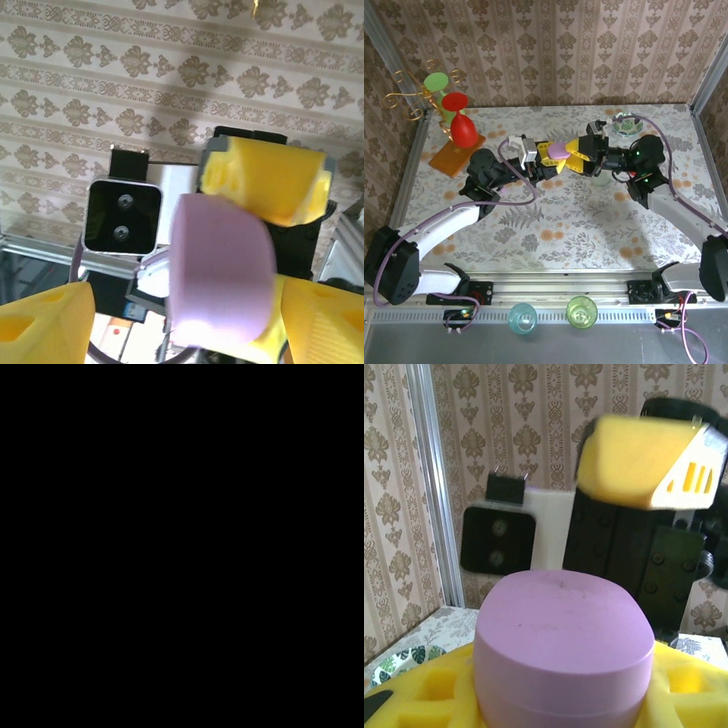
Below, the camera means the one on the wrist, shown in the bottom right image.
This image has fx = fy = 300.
**Need to know if the spot at (537, 459) is further from the camera than the closed lilac charging case at pixel (566, 645).
Options: No | Yes**
Yes

**Need to know if the spot at (392, 680) is further from the camera than the spot at (455, 398).
Options: Yes | No**
No

**what is distance of the spot at (396, 407) to the camera
Options: 44 inches | 26 inches | 16 inches**
26 inches

**How far would I have to move to get from the spot at (394, 427) to the closed lilac charging case at pixel (566, 645) in a straight line?
Options: 21 inches | 30 inches | 14 inches | 10 inches**
30 inches

**is the camera less than 10 inches away from the spot at (394, 427)
Options: No | Yes**
No

